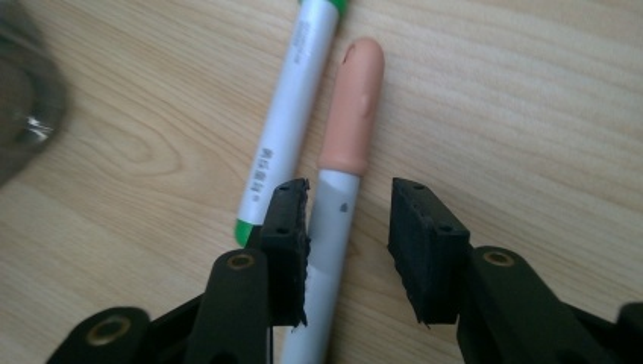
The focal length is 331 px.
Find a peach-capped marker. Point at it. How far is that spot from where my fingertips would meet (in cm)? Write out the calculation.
Where the fingertips would meet: pixel (346, 200), depth ≈ 11.2 cm
Peach-capped marker: pixel (349, 114), depth ≈ 11.0 cm
Ahead = object depth - fingertip depth = 11.0 - 11.2 = -0.2 cm
Right of the fingertips ≈ 0.1 cm
Down from the fingertips ≈ -2.9 cm
Straight-line distance = √(ahead² + right² + down²) = √((-0.2)² + 0.1² + (-2.9)²) = 2.9 cm
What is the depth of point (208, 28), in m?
0.132
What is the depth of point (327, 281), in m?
0.108
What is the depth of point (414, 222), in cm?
7.7
